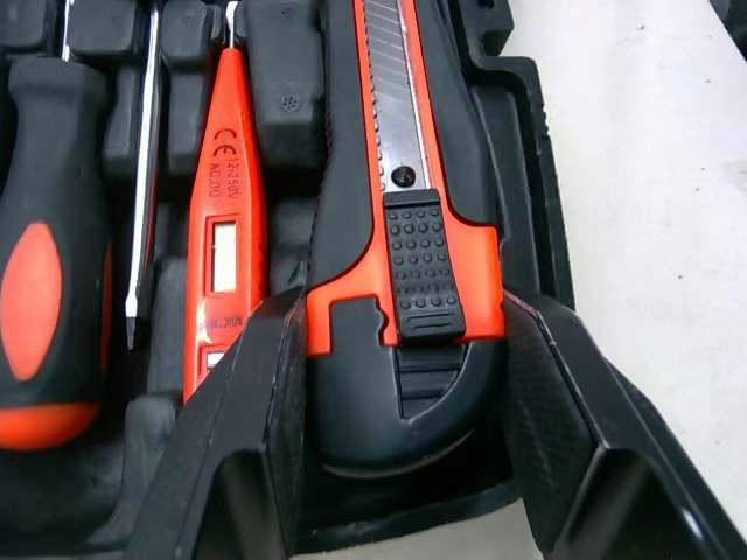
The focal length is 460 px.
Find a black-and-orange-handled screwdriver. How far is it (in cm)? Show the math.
Pixel: (227, 261)
Edges: (192, 200), (264, 202)
Apparent span = sqrt((264 - 192)^2 + (202 - 200)^2) = 72 px
Physical span ≈ 1.7 cm
Distance = focal length * physical span / apparent span = 460 * 1.7 / 72 = 10.9 cm
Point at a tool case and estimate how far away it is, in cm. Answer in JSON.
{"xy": [216, 477], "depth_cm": 5.4}
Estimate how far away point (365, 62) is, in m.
0.105
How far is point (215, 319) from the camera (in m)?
0.101
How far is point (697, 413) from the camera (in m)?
0.122
